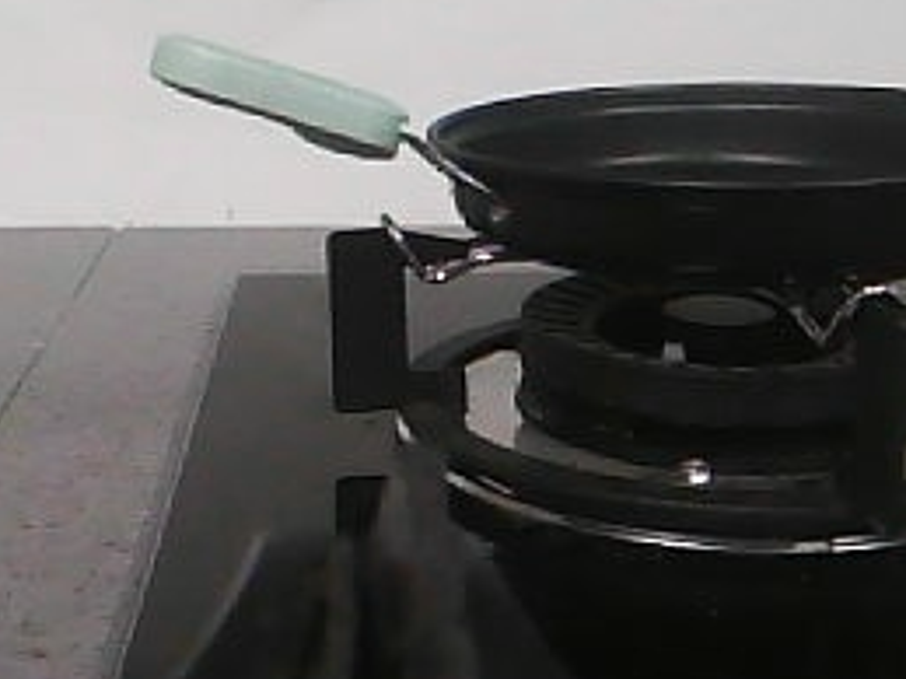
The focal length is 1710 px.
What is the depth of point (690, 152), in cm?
53.3
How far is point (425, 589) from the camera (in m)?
0.11
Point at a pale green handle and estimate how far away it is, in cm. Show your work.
Pixel: (337, 113)
Opposite edges: (156, 55), (402, 137)
Span in the image = √((402 - 156)² + (137 - 55)²) = 259 px
Actual span ≈ 6.0 cm
Distance = focal length × actual span / span in the image = 1710 × 6.0 / 259 = 39.6 cm
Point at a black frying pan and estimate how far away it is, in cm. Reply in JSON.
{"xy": [837, 215], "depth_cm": 38.2}
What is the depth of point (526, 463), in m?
0.42
